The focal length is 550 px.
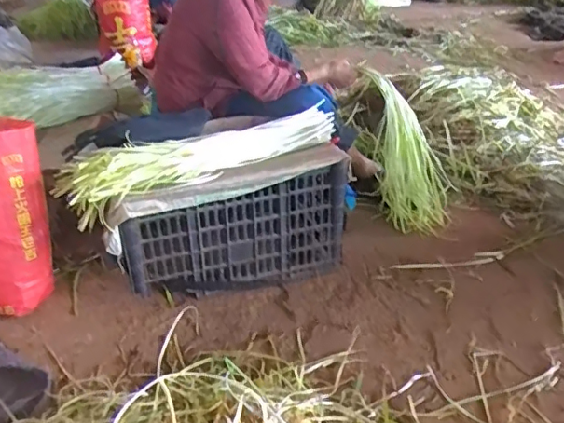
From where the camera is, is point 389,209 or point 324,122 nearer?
point 324,122

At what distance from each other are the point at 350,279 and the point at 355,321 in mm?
160

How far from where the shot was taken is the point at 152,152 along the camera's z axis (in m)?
1.128

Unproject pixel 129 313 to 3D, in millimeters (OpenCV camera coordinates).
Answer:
(-331, 221, 1193)

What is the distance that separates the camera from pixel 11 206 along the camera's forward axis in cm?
106.9

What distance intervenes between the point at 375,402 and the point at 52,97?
1.242 metres

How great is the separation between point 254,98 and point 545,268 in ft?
2.785

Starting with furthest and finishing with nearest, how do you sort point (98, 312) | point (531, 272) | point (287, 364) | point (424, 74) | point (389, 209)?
point (424, 74)
point (389, 209)
point (531, 272)
point (98, 312)
point (287, 364)

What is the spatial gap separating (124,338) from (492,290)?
0.833 meters

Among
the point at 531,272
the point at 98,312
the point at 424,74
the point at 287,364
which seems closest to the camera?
the point at 287,364

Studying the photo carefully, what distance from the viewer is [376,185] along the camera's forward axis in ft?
5.428

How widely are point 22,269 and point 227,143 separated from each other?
49.2 cm

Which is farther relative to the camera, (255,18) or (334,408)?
(255,18)

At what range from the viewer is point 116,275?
4.155ft

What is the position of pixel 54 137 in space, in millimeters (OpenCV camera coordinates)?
(-684, -223, 1655)

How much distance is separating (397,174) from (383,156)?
8.2 centimetres

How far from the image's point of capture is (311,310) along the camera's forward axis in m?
1.205

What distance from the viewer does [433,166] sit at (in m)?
1.597

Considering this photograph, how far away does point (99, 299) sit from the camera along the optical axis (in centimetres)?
125.8

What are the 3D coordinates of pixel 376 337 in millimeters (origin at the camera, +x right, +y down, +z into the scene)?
(194, 261, 1138)

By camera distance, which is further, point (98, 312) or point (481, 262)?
point (481, 262)

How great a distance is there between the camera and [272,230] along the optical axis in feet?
4.044

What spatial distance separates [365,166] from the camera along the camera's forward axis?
5.353 feet
